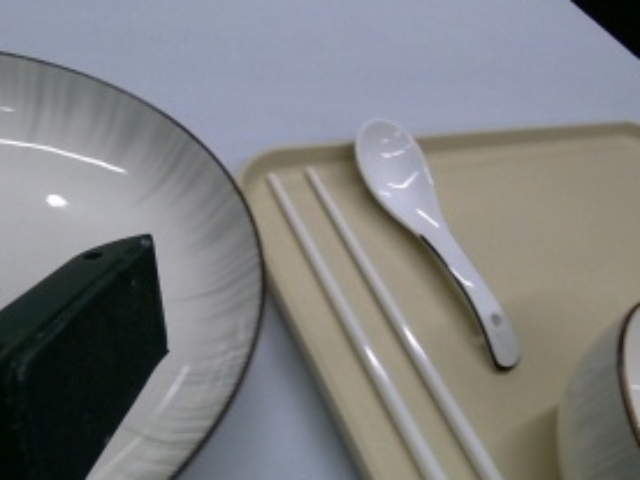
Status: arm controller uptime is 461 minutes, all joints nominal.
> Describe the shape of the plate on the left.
The plate is round, though only part of it is in view.
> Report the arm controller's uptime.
The arm controller's uptime is 461 minutes.
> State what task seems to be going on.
It looks like tableware is being arranged or picked up, perhaps to set or clear a place, though the exact goal isn't certain.
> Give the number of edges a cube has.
A cube has 12 edges.
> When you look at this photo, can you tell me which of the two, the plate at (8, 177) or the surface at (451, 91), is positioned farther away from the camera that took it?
The surface at (451, 91)
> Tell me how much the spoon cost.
I can't tell the spoon's price from a photo.
